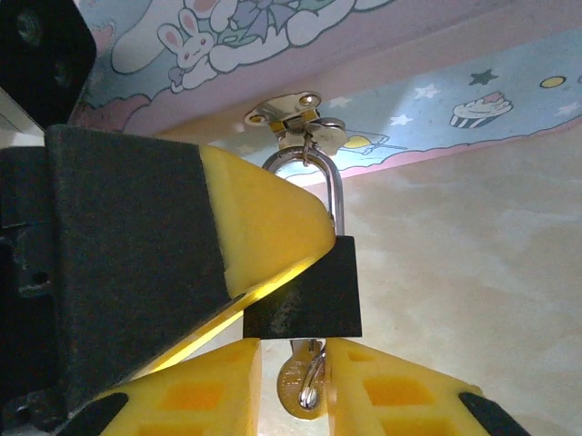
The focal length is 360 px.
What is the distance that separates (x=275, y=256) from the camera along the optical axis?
7.8 centimetres

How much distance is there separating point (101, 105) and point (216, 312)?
0.314ft

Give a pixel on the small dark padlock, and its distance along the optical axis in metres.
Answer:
(314, 290), 0.094 metres

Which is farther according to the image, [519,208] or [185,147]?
[519,208]

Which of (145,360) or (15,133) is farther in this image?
(15,133)

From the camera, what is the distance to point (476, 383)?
0.390 feet

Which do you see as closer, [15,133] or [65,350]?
[65,350]

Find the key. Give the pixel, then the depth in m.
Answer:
[300, 385], 0.100 m

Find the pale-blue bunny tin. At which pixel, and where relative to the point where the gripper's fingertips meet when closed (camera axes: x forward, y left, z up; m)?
(456, 101), offset (0.008, -0.046, 0.070)

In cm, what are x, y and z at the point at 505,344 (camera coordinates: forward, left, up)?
(11.7, -7.1, -4.1)

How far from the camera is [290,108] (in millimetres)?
98

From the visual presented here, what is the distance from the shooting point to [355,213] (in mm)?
151

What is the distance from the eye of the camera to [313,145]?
11.3 centimetres

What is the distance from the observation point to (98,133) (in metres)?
0.077

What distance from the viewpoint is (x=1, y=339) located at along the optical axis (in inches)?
2.73

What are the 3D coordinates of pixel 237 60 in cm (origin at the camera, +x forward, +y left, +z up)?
(9.8, 1.5, 4.4)

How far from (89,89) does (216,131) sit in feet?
0.192

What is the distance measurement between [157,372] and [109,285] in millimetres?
20

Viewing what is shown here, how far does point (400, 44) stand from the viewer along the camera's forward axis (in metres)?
0.076

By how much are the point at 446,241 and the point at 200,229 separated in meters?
0.096
